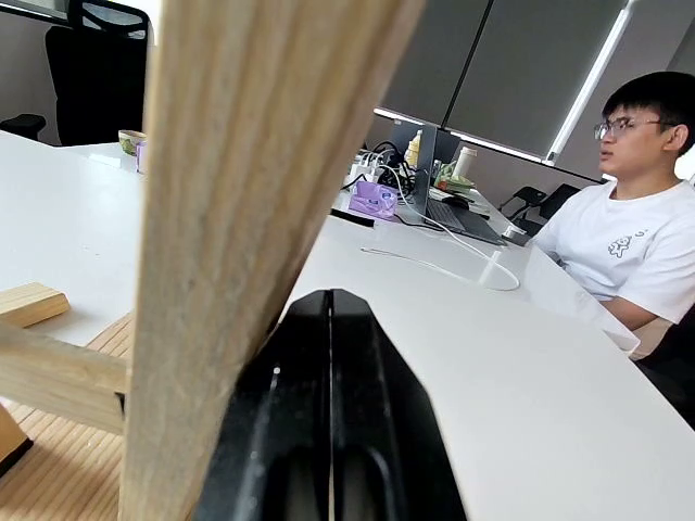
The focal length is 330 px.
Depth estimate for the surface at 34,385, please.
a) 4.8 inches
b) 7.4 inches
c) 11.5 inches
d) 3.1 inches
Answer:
a
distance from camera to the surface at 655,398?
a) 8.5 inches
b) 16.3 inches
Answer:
b
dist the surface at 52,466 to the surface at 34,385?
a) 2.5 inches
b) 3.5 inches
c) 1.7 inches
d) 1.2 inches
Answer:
b
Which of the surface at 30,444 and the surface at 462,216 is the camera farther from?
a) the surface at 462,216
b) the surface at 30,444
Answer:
a
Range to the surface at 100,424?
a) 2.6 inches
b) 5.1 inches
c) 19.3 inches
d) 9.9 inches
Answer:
b
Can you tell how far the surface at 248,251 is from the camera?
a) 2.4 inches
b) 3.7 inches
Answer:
a
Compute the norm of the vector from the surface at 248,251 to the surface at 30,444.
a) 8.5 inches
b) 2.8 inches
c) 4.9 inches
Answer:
a
